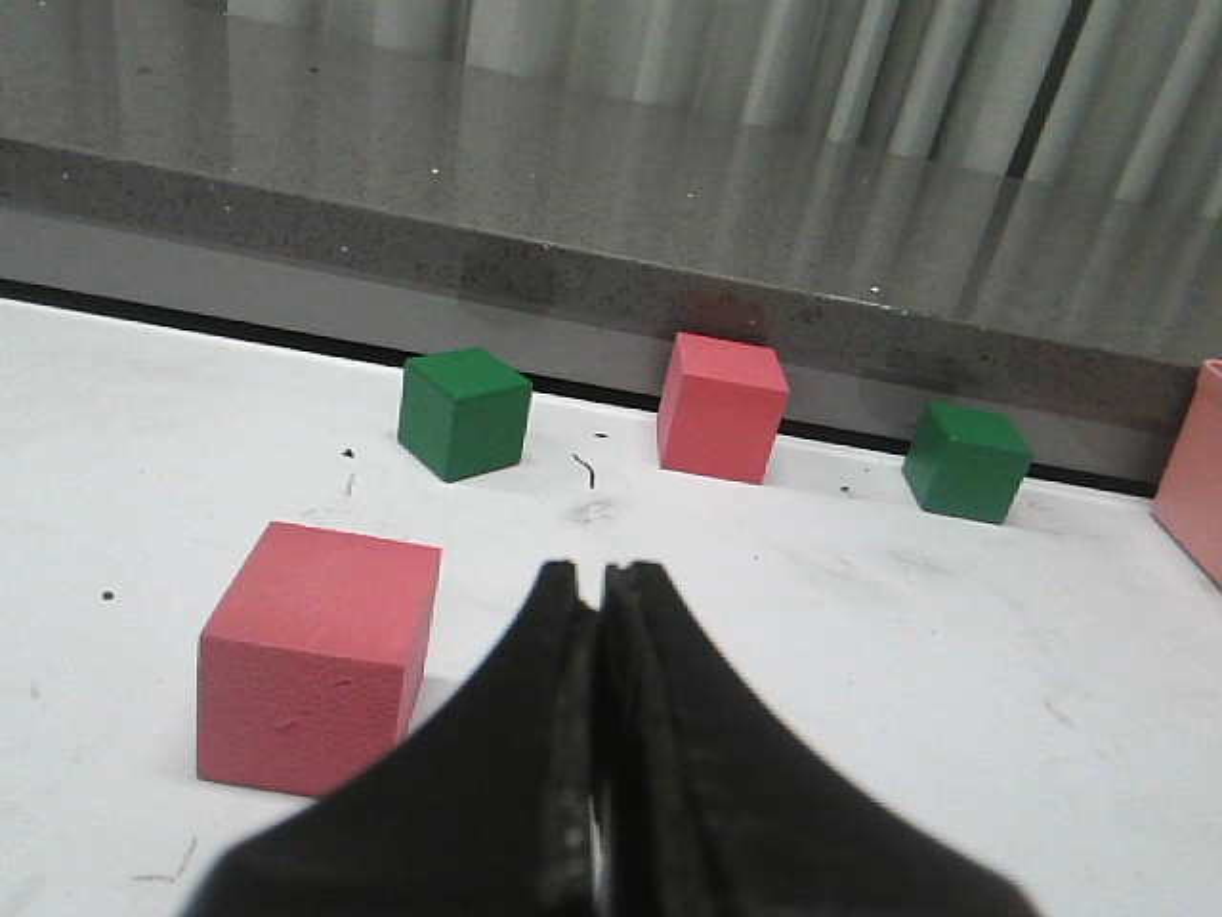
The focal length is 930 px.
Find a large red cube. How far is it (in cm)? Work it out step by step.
Location: (319, 656)
Opposite edges: (290, 794), (332, 530)
Size in pixels = sqrt((332 - 290)**2 + (794 - 530)**2) = 267 px
True size ~ 8.2 cm
Distance = focal length * true size / size in pixels = 930 * 8.2 / 267 = 28.6 cm
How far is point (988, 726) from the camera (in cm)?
38.6
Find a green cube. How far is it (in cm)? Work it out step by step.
Location: (463, 413)
Opposite edges: (458, 479), (470, 348)
Size in pixels = sqrt((470 - 458)**2 + (479 - 348)**2) = 132 px
True size ~ 7.1 cm
Distance = focal length * true size / size in pixels = 930 * 7.1 / 132 = 50.0 cm
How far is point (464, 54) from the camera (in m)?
1.100
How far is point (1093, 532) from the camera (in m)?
0.557
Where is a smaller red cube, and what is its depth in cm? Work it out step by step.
Location: (724, 405)
Opposite edges: (709, 477), (735, 342)
Size in pixels = sqrt((735 - 709)**2 + (477 - 342)**2) = 137 px
True size ~ 8.1 cm
Distance = focal length * true size / size in pixels = 930 * 8.1 / 137 = 55.0 cm
